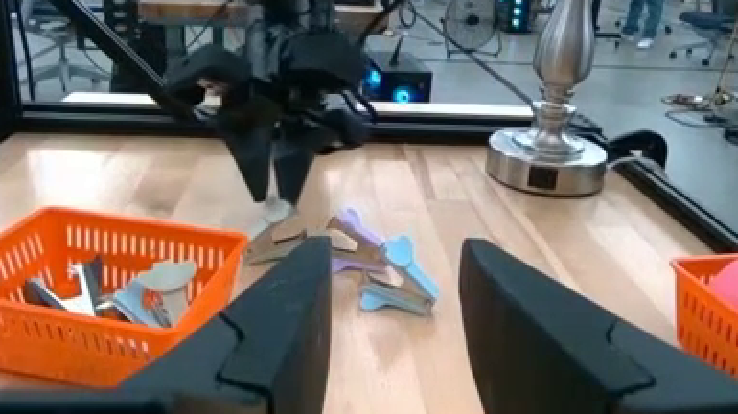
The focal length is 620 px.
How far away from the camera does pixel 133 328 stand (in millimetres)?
314

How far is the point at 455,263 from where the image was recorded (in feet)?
1.67

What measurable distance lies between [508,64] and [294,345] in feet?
14.39

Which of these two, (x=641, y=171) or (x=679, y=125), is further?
(x=679, y=125)

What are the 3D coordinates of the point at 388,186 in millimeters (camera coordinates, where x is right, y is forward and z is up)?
(19, 646, 22)

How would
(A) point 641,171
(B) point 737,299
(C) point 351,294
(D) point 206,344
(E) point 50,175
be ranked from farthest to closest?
(A) point 641,171
(E) point 50,175
(C) point 351,294
(B) point 737,299
(D) point 206,344

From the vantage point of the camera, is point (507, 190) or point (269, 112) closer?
point (269, 112)

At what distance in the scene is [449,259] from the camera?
1.692ft

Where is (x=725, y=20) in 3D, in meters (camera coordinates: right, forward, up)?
(2.422, 4.223, 1.273)

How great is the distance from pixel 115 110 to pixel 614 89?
407.7 centimetres

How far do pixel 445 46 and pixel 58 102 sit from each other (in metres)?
3.77

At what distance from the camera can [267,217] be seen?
50.3cm

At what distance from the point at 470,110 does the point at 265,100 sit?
16.54 inches

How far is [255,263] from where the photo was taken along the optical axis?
1.608 feet

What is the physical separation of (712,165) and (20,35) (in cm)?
345.9

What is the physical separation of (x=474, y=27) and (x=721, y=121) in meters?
1.73

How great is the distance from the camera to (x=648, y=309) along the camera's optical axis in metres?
0.47

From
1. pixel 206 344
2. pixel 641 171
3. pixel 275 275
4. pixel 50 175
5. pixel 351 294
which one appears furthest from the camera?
pixel 641 171

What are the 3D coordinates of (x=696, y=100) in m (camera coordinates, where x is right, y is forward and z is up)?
(2.137, 4.093, 0.698)

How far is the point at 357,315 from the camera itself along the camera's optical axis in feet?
1.43

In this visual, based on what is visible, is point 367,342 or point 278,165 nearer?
point 367,342

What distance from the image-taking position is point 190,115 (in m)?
0.75

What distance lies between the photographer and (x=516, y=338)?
0.08 meters
